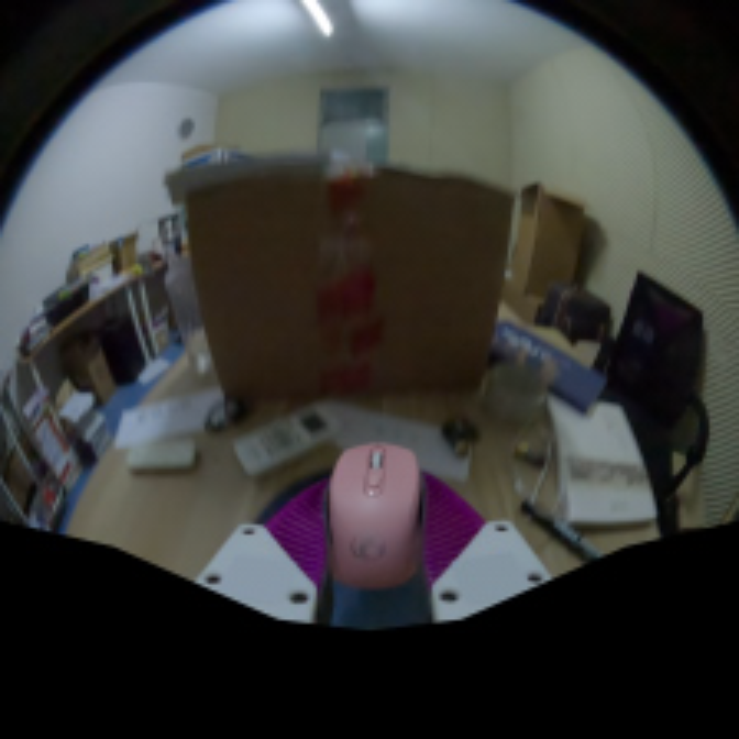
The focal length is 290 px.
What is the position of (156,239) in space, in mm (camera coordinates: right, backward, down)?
(-2200, -2112, -1336)

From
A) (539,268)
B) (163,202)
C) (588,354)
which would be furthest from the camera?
(163,202)

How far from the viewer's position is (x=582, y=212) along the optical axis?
1.316m

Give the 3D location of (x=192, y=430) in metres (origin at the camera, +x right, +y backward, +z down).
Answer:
(-0.254, -0.352, 0.089)

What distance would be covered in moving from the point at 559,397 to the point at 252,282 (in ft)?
1.582

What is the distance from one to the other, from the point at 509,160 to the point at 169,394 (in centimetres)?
392.8

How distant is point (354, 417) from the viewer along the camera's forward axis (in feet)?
1.287

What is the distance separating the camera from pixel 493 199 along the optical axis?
0.287 meters

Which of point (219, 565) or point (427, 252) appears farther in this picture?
point (427, 252)

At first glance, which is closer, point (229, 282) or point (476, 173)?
point (229, 282)

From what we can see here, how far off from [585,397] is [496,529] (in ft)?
1.380

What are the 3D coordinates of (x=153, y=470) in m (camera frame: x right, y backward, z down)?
(-0.286, -0.281, 0.134)

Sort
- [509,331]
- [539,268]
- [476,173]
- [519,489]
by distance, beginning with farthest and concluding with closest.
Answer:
[476,173] → [539,268] → [509,331] → [519,489]

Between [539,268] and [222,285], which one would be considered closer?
[222,285]

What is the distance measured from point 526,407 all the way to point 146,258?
2.589m

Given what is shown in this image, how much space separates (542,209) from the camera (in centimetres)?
141.0

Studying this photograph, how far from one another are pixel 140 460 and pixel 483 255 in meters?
0.526

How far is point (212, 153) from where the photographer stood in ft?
6.774

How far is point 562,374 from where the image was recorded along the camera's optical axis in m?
0.441

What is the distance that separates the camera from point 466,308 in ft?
1.199

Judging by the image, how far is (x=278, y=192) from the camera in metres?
0.263

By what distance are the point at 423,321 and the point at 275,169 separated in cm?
26.6

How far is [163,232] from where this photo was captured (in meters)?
1.701
